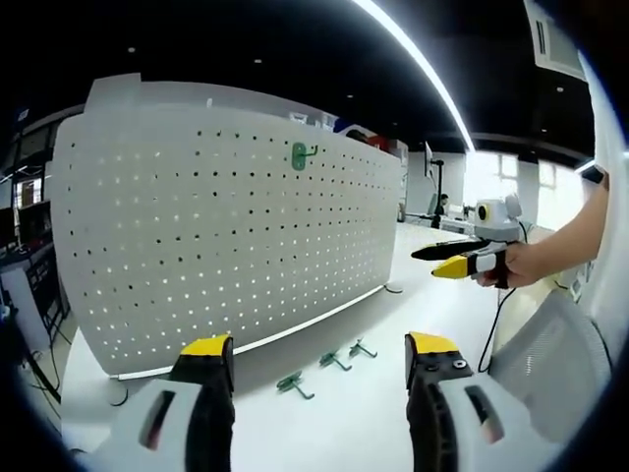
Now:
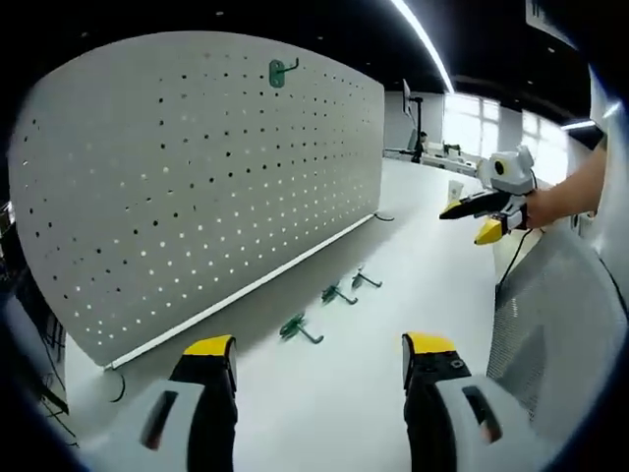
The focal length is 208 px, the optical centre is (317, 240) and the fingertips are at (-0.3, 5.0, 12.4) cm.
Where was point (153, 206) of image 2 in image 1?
[180, 245]
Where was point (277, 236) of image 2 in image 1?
[288, 290]
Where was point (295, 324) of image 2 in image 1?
[291, 381]
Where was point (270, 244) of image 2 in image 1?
[281, 296]
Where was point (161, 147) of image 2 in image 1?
[192, 195]
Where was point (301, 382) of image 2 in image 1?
[289, 428]
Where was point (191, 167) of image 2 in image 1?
[217, 218]
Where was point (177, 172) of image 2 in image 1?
[204, 220]
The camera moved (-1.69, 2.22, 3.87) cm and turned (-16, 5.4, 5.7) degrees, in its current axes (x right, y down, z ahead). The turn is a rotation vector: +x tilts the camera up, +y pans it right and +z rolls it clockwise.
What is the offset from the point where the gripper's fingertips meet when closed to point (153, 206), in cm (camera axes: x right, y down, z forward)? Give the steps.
In image 1: (180, 245)
Lens distortion: too large to triangulate
Depth ≈ 16.6 cm
Right of the camera ≈ -17.2 cm
Down from the camera ≈ -3.6 cm
Offset = (right, down, depth) - fingertips = (-17.2, -3.6, 16.6) - (-0.3, 5.0, 12.4) = (-16.9, -8.6, 4.2) cm
Between the fingers? no
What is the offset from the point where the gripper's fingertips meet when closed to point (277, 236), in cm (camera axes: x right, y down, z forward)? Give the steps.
In image 1: (288, 290)
Lens distortion: too large to triangulate
Depth ≈ 32.3 cm
Right of the camera = (x - centre x) · depth / focal length = (277 - 317) · 32.3 / 208 = -6.2 cm
Down from the camera = (y - centre y) · depth / focal length = (236 - 240) · 32.3 / 208 = -0.6 cm
Offset = (right, down, depth) - fingertips = (-6.2, -0.6, 32.3) - (-0.3, 5.0, 12.4) = (-5.9, -5.6, 19.9) cm
Between the fingers? no
